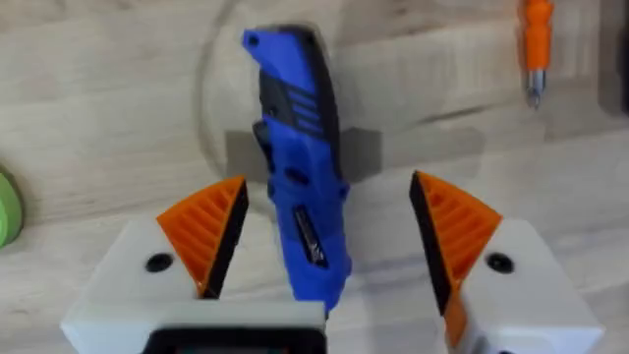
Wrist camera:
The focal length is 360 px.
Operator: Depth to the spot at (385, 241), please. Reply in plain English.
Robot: The photo places the spot at (385, 241) at a depth of 30cm.
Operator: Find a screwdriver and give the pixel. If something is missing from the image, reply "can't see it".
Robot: (537, 40)
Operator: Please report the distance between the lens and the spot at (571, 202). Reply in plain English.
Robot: The z-distance from the camera to the spot at (571, 202) is 29cm.
